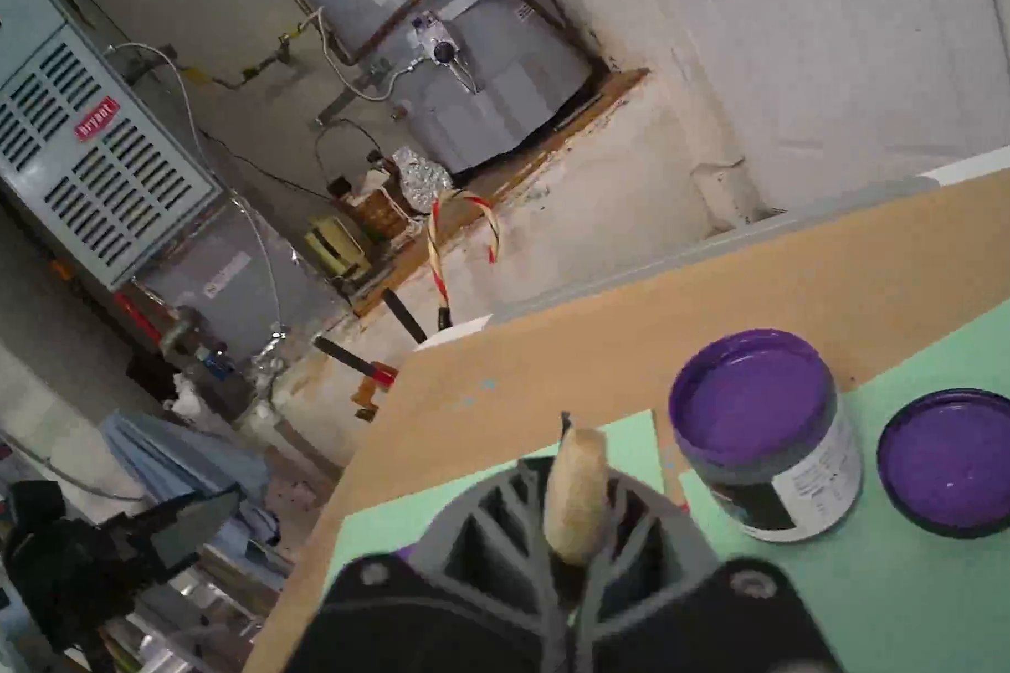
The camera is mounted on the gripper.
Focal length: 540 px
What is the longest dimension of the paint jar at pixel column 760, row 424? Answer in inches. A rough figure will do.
The length of the paint jar at pixel column 760, row 424 is about 4 inches.
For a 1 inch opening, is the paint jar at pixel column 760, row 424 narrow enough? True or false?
false
